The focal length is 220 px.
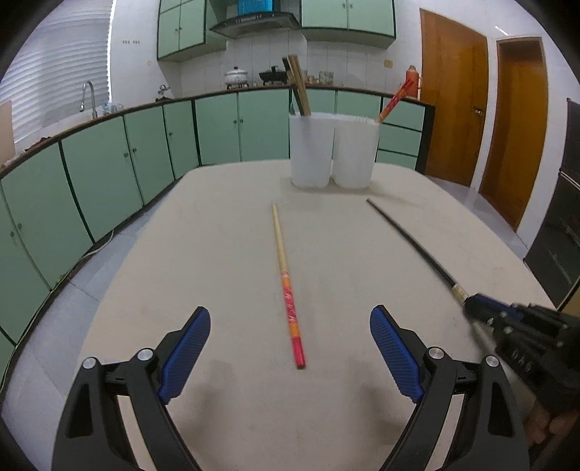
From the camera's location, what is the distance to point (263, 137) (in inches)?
69.47

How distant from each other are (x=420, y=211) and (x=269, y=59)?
236.1 cm

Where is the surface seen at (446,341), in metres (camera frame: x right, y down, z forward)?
(0.130, 0.079, 0.138)

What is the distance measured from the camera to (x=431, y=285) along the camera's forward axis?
188 mm

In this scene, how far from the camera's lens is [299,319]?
0.543ft

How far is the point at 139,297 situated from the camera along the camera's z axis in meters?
0.175

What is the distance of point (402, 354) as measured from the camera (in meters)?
0.073

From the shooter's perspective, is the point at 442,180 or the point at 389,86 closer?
the point at 389,86

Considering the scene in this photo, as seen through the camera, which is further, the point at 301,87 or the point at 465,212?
the point at 465,212

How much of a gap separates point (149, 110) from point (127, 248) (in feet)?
3.342

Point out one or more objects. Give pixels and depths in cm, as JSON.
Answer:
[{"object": "red-patterned wooden chopstick", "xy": [288, 290], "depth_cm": 18.6}]

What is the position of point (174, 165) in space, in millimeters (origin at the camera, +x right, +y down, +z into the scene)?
(-995, -704, 1646)

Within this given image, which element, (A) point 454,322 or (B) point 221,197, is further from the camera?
(B) point 221,197

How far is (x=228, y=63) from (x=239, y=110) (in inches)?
33.81

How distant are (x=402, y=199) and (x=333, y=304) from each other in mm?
264

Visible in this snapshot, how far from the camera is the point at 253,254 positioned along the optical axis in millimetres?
228

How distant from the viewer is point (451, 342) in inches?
5.36

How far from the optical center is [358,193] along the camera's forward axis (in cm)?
35.4
